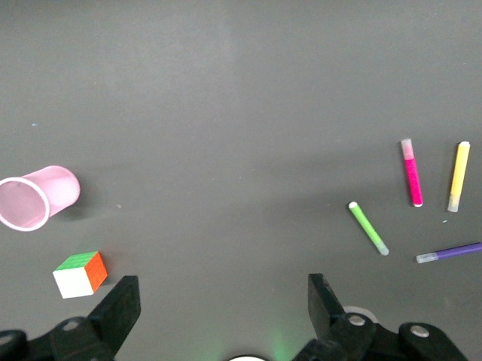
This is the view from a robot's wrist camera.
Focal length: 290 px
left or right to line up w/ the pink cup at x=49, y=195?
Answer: Left.
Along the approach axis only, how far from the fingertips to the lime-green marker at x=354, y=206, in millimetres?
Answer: 381 millimetres.
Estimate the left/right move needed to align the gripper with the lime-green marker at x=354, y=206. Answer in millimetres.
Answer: Right by 217 millimetres.
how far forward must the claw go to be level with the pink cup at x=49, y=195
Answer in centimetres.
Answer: 30.2 centimetres.
